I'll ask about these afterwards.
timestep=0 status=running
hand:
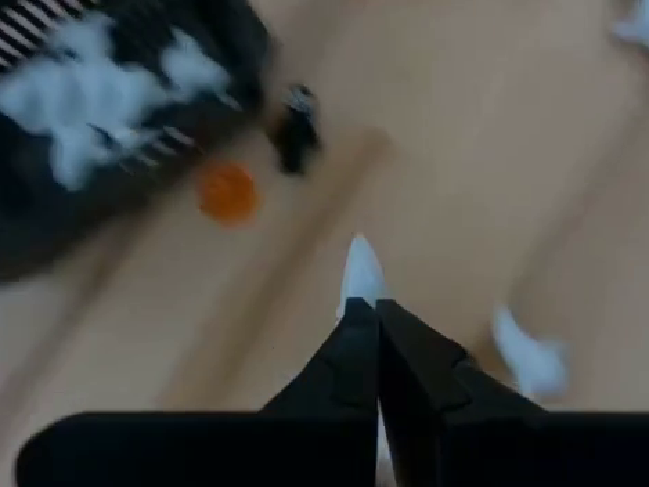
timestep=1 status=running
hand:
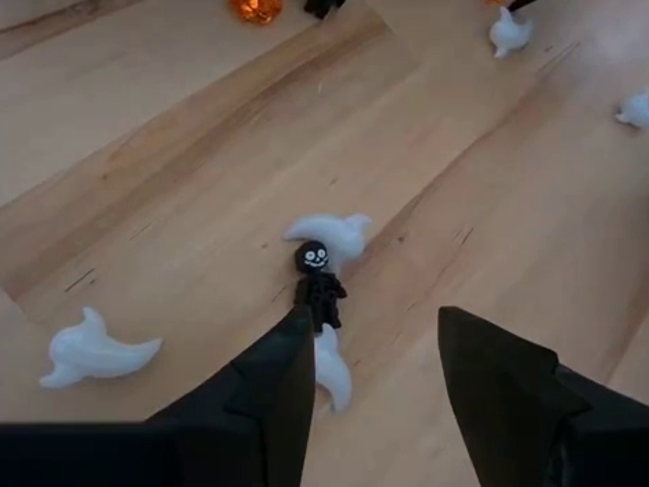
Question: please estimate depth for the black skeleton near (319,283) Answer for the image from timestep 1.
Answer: 17.2 centimeters

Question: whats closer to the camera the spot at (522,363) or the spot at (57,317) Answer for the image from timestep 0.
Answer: the spot at (522,363)

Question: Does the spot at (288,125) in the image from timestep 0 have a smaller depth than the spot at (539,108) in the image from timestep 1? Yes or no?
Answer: yes

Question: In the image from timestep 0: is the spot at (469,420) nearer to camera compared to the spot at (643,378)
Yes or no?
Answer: yes

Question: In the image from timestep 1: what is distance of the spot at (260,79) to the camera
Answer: 19.6 centimeters

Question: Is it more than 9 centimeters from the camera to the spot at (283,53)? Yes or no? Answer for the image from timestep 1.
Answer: yes

